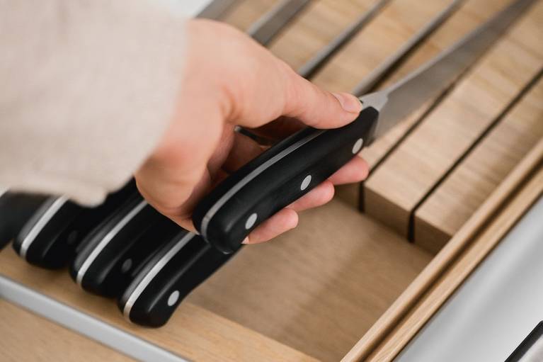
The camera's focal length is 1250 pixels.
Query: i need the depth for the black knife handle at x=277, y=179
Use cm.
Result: 63.6
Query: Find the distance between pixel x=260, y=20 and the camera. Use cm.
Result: 76.8
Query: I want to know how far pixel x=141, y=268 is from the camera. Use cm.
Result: 67.8
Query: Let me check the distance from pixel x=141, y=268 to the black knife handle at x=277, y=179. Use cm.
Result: 9.8
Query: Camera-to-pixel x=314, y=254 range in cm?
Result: 71.4
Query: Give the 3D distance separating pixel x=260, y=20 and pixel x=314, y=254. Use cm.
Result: 15.4
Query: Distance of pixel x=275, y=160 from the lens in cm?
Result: 64.1
